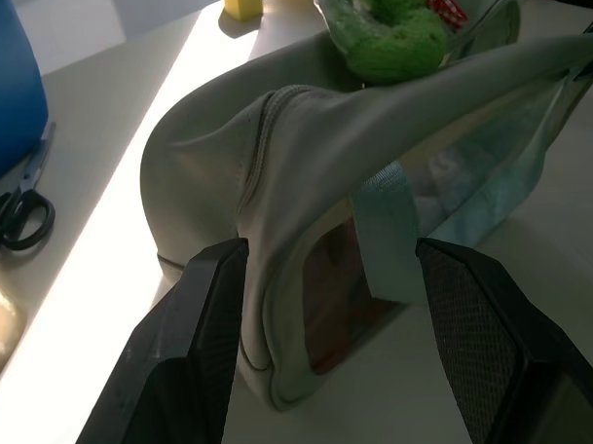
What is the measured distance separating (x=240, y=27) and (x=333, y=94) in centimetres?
48.4

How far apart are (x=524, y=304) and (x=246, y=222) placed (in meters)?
0.084

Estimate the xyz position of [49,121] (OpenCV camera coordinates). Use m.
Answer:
(-0.254, -0.104, 0.394)

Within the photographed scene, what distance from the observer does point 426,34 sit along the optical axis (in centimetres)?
13.6

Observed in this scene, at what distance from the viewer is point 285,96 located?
0.125m

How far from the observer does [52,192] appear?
12.87 inches

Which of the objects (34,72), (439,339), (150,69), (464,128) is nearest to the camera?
(439,339)

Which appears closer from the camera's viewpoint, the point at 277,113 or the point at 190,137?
the point at 277,113

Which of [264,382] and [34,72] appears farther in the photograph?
[34,72]

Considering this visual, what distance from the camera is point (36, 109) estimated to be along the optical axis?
0.342 meters

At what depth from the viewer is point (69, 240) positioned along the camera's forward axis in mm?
293

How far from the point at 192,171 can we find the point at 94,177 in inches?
9.20

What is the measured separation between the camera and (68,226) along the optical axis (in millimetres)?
302

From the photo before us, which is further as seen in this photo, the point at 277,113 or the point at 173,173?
the point at 173,173

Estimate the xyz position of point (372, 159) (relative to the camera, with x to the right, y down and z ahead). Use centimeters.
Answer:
(2.1, -1.8, 10.8)

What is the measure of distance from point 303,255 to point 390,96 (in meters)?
0.057

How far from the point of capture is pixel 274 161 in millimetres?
119

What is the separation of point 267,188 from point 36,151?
33.9cm

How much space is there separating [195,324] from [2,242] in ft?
0.965

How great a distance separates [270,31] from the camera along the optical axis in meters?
0.531

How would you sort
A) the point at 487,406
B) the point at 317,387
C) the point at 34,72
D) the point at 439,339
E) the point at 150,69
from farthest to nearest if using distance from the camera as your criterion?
the point at 150,69 > the point at 34,72 > the point at 317,387 > the point at 439,339 > the point at 487,406

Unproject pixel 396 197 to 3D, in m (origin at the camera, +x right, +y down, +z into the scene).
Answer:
(0.030, -0.007, 0.116)

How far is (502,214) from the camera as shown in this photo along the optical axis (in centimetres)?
25.3
